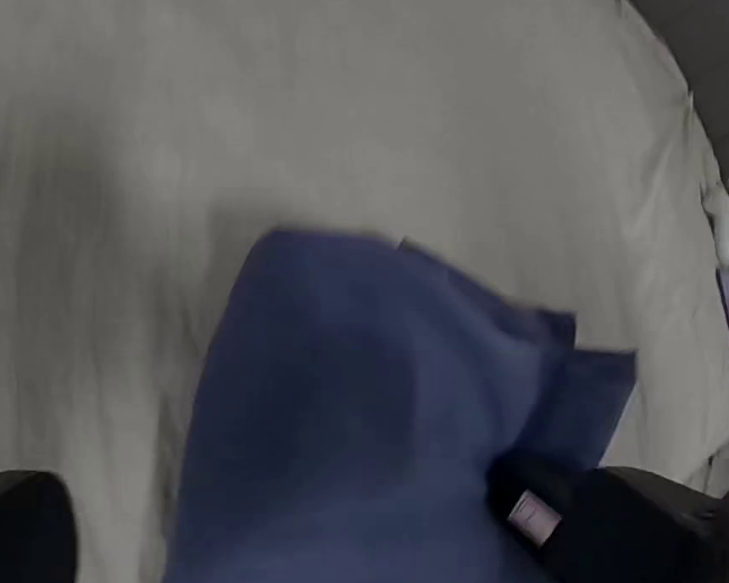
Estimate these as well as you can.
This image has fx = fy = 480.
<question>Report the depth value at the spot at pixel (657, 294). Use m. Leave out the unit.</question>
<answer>0.369</answer>
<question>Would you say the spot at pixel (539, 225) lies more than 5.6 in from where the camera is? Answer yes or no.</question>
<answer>Yes</answer>
